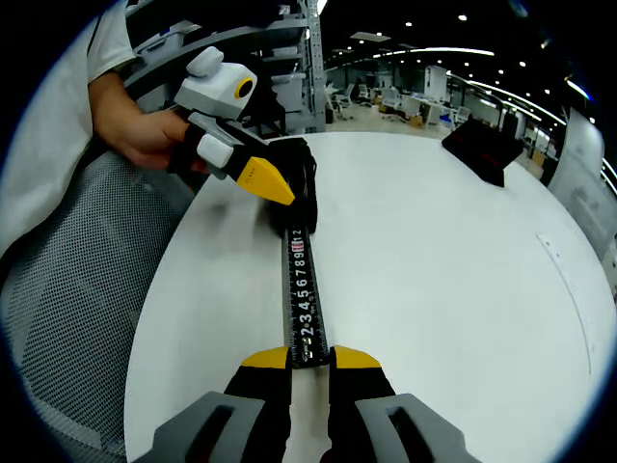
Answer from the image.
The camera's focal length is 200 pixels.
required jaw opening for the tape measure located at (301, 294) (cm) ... 2.4
